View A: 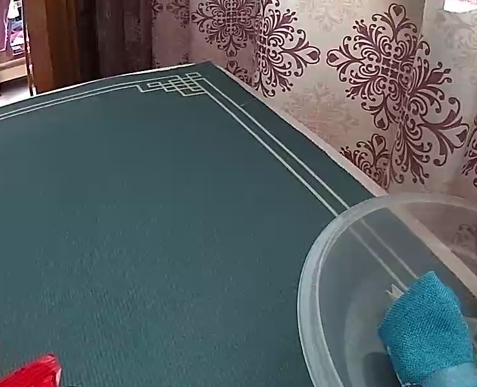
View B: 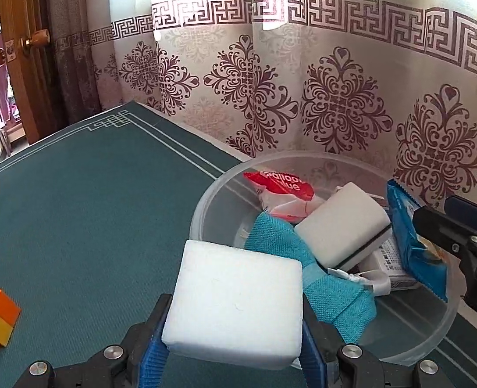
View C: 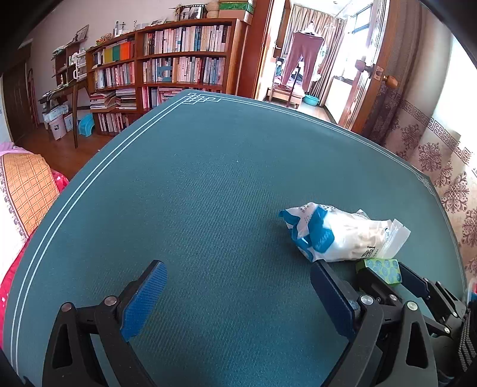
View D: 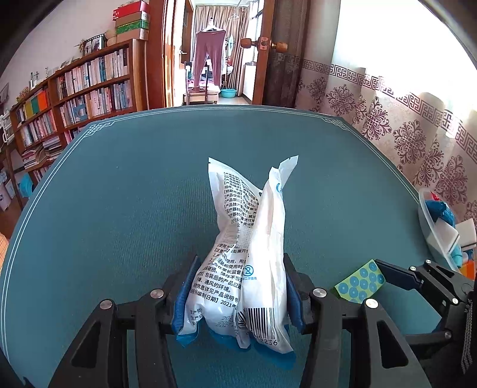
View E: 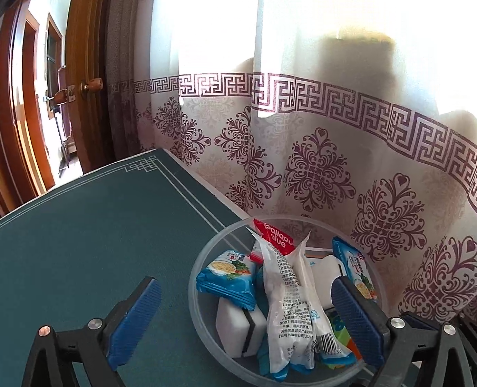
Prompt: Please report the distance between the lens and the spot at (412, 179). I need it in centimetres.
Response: about 17.0 centimetres

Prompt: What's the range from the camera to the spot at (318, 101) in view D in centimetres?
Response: about 71.4 centimetres

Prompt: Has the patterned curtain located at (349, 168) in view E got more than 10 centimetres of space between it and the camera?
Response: yes

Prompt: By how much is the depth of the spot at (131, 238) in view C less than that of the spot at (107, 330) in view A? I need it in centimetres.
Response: 5.2 centimetres

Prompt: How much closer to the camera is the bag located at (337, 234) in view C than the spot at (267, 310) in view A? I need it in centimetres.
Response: 9.3 centimetres

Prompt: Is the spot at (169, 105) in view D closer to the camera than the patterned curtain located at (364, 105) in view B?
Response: no

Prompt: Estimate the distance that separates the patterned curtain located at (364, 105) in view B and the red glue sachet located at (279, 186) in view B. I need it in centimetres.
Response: about 16.5 centimetres

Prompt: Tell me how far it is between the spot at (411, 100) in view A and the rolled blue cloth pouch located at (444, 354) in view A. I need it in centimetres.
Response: about 18.9 centimetres

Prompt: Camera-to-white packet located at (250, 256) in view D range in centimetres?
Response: about 8.5 centimetres

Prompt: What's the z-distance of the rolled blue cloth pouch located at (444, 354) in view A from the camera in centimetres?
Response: about 14.9 centimetres

